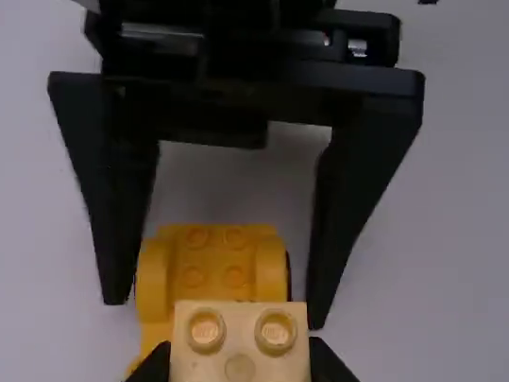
The range from the camera to the yellow block at (x=241, y=371) is 82 millimeters.
